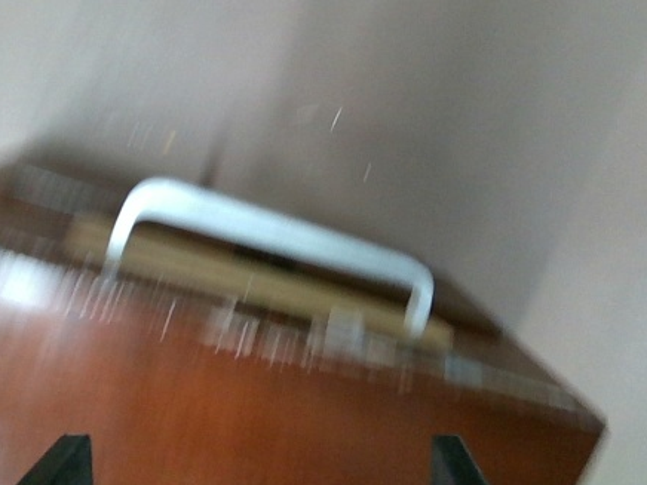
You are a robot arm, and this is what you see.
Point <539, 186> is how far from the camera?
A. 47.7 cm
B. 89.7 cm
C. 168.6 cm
A
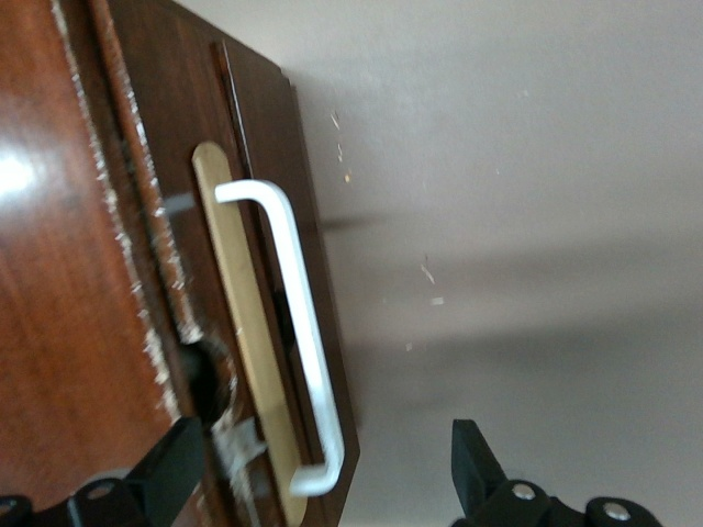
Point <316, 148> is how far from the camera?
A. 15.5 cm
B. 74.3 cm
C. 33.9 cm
C
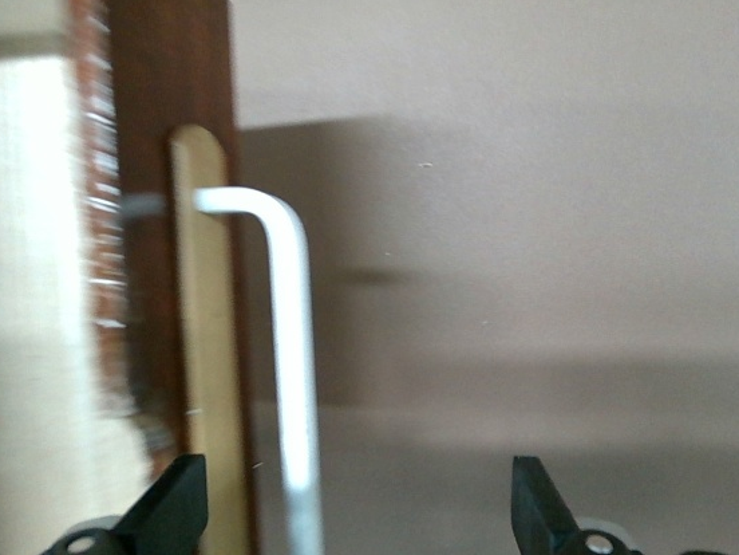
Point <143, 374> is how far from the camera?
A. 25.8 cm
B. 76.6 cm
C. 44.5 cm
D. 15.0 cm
D
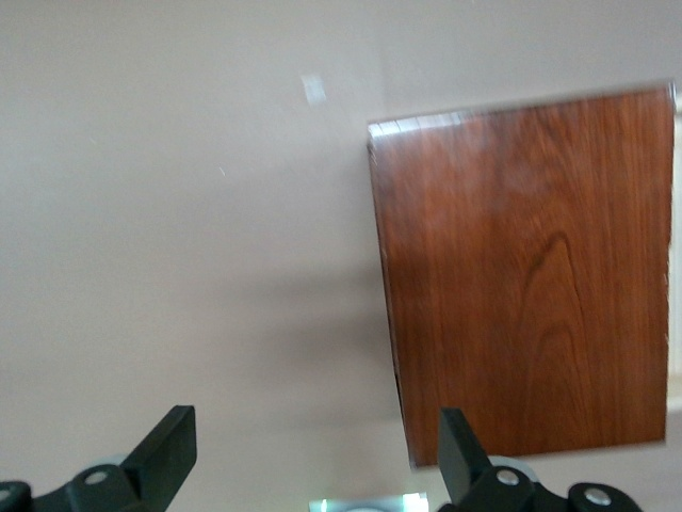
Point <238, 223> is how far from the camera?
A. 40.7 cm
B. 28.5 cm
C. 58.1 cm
C
